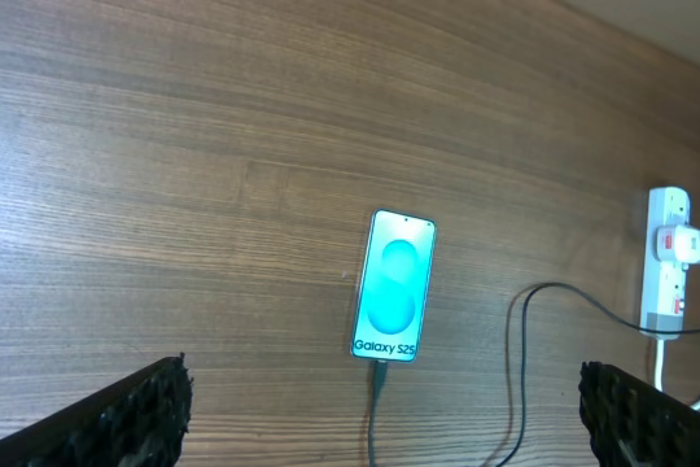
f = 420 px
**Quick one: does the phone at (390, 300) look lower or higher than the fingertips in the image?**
higher

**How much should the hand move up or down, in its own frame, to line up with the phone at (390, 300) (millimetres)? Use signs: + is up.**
-170

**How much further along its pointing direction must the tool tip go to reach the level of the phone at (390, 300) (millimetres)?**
275

